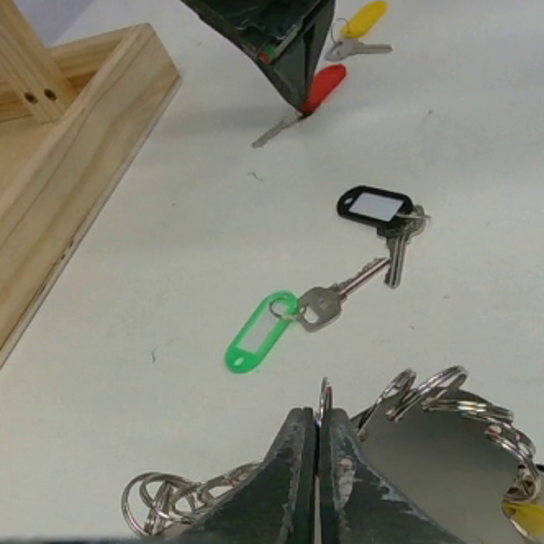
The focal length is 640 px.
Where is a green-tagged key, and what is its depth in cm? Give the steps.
Location: (259, 335)
Edge pixels: (232, 371), (290, 294)
Size in the image = √((290 - 232)² + (371 - 294)²) = 96 px
Real size ≈ 4.8 cm
Distance = focal length · real size / size in the image = 640 · 4.8 / 96 = 32.0 cm
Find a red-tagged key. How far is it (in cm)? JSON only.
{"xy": [331, 81], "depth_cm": 42.8}
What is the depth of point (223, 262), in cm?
35.5
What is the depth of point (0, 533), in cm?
29.2
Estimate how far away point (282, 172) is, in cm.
38.8
